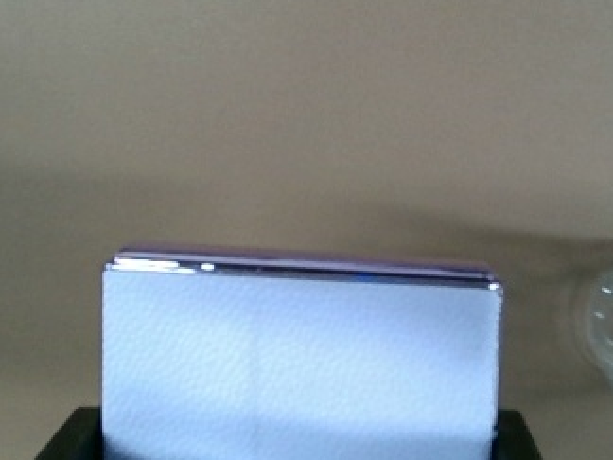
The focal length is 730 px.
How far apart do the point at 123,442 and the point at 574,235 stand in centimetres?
21.7

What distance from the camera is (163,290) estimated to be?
13.9cm

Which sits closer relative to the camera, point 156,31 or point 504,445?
point 504,445

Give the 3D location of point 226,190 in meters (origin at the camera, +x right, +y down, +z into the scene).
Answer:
(-0.032, -0.016, 0.300)

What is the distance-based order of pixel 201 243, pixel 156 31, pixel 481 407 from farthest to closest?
pixel 201 243
pixel 156 31
pixel 481 407

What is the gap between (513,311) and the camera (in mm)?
309

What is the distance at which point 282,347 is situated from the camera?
0.14 meters

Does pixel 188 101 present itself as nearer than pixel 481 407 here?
No

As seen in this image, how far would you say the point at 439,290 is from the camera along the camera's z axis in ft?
0.43

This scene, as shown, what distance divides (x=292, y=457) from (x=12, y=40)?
0.22 metres

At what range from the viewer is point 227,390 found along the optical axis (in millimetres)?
139

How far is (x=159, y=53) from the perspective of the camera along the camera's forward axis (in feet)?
0.94

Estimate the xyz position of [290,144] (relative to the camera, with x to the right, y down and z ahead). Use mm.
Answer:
(-6, -35, 294)

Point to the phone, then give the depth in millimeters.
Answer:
(301, 442), 138 millimeters

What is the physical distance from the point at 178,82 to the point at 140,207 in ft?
0.17

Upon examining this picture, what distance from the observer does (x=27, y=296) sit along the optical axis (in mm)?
314

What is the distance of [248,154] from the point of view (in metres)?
0.30

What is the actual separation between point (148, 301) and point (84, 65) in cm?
17.9
